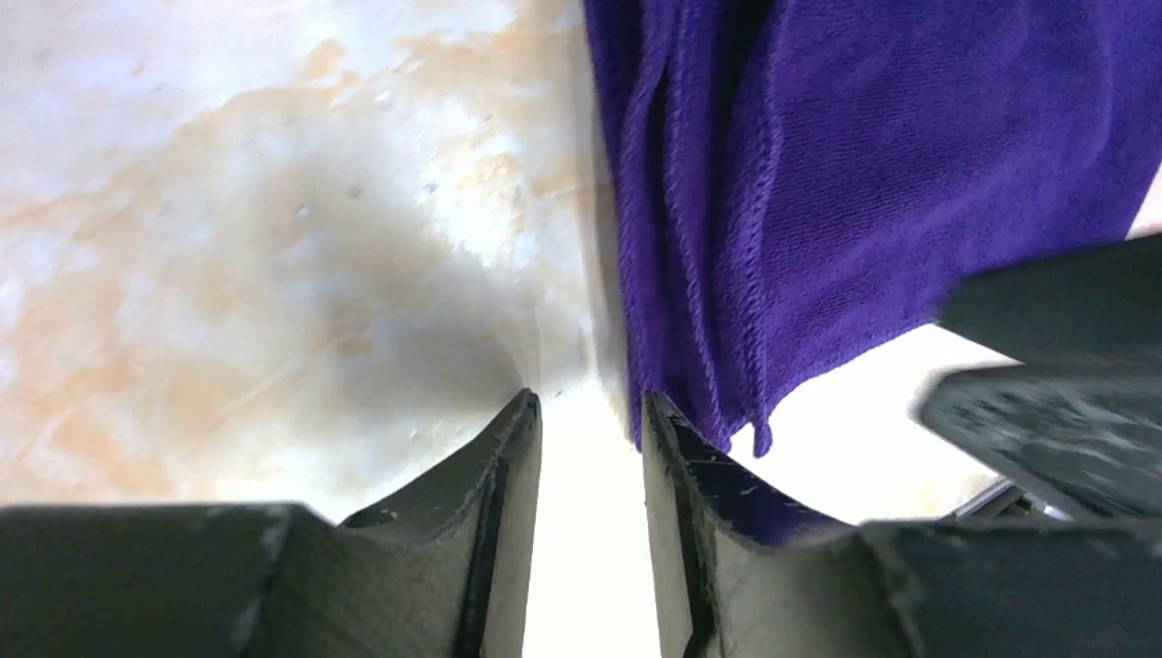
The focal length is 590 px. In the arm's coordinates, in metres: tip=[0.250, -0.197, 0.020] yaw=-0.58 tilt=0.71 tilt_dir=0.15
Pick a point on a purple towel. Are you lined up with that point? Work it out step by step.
Purple towel: pixel (869, 150)
Spot straight below the gripper: (565, 385)
Offset right in the picture ≈ 0.092 m
Offset up in the picture ≈ 0.057 m
Picture right, in the arm's axes = (cos(yaw), sin(yaw)) = (cos(-0.58), sin(-0.58)) = (0.836, -0.548)
Picture up, in the arm's axes = (-sin(yaw), cos(yaw)) = (0.548, 0.836)
Move = offset right × picture right + offset up × picture up = 0.092 × (0.836, -0.548) + 0.057 × (0.548, 0.836) = (0.108, -0.003) m
Goal = tip + move = (0.250, -0.197) + (0.108, -0.003) = (0.358, -0.200) m
Distance to move = √(0.108² + (-0.003)²) = 0.108 m
Lined up (within 0.02 m)? 0.108 ≥ 0.02, so no
